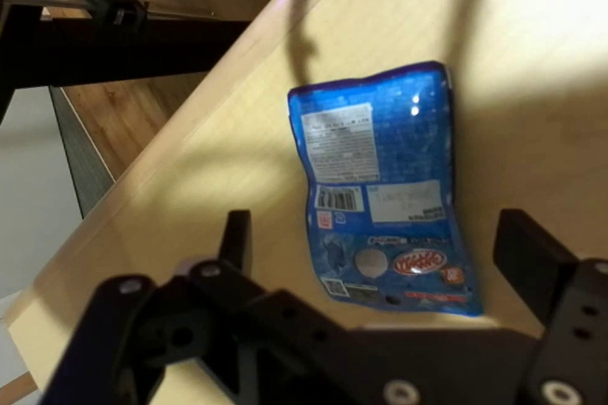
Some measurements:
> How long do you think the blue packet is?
about 117 mm
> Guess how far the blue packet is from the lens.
about 201 mm
